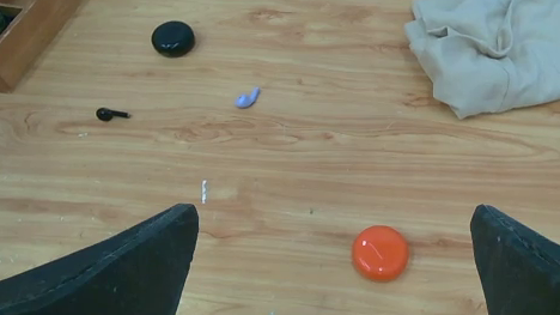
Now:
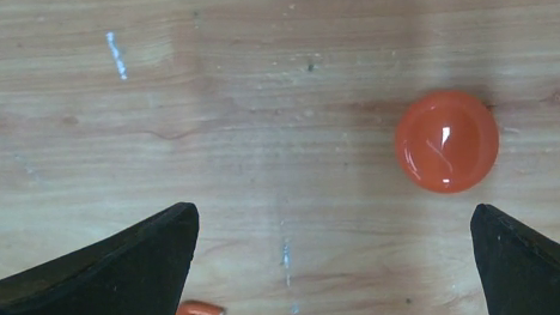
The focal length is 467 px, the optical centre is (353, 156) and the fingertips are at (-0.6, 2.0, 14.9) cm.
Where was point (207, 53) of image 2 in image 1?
[256, 197]
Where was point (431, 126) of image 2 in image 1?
[374, 239]
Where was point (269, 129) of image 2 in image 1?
[280, 240]
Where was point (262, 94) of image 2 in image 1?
[281, 221]
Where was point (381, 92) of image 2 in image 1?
[347, 229]
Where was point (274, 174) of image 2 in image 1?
[276, 265]
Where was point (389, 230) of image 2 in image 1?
[341, 308]
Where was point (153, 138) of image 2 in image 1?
[208, 236]
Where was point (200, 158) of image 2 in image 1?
[233, 251]
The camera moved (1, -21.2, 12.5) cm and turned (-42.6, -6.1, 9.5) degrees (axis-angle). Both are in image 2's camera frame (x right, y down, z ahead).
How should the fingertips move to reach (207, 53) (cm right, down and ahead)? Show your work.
In image 1: (256, 197)
Lens distortion: small
Corrected for the turn = (256, 197) rotated by (42.6, 6.1, -9.5) degrees = (268, -181)
Shift in y = -181 - 53 = -234 px
Pixels from centre = -181 - 156 = -337 px
Depth = (focal length * move down - pixels from centre * move ahead) / shift = (467 * (-21.2) - (-337) * 12.5) / (-234) = (-9900.4 - (-4212.5)) / (-234) = -5687.9 / (-234) = 24.3 cm
Right of the camera = (x - centre x) * depth / focal length = (207 - 353) * 24.3 / 467 = -7.6 cm
Down from the camera = (y - centre y) * depth / focal length = (53 - 156) * 24.3 / 467 = -5.4 cm
From the fingertips = (right, down, depth) - fingertips = (-7.6, -5.4, 24.3) - (-0.6, 2.0, 14.9) = (-7.0, -7.4, 9.4) cm
Between the fingers? no
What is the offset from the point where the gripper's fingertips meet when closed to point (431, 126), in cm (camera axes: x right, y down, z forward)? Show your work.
In image 1: (374, 239)
Lens distortion: small
Corrected for the turn = (374, 239) rotated by (42.6, 6.1, -9.5) degrees = (417, -153)
Shift in y = -153 - 126 = -279 px
Pixels from centre = -153 - 156 = -309 px
Depth = (focal length * move down - pixels from centre * move ahead) / shift = (467 * (-21.2) - (-309) * 12.5) / (-279) = (-9900.4 - (-3862.5)) / (-279) = -6037.9 / (-279) = 21.6 cm
Right of the camera = (x - centre x) * depth / focal length = (431 - 353) * 21.6 / 467 = 3.6 cm
Down from the camera = (y - centre y) * depth / focal length = (126 - 156) * 21.6 / 467 = -1.4 cm
From the fingertips = (right, down, depth) - fingertips = (3.6, -1.4, 21.6) - (-0.6, 2.0, 14.9) = (4.2, -3.4, 6.7) cm
Between the fingers? no
